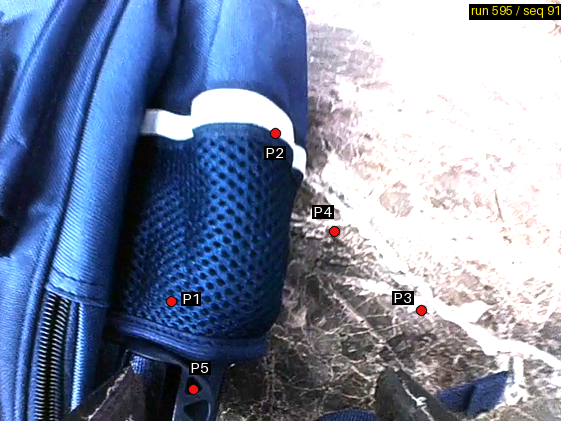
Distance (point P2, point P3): 93 mm.
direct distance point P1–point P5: 28 mm.
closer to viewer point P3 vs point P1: Point P1.
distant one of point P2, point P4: Point P4.
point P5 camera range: 89 mm.
